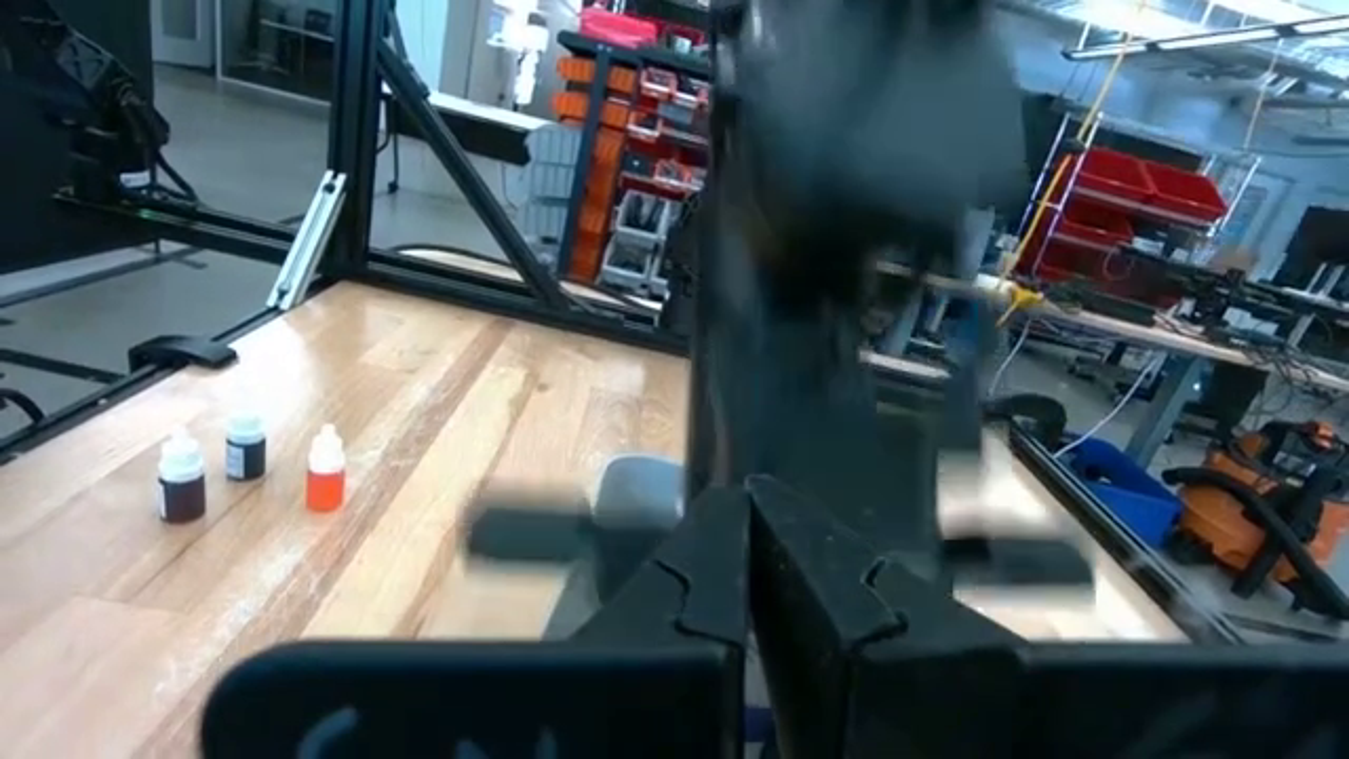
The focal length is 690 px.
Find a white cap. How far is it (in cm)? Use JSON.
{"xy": [180, 452], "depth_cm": 33.0}
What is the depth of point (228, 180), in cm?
326.6
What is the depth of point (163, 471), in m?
0.33
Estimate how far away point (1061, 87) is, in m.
4.33
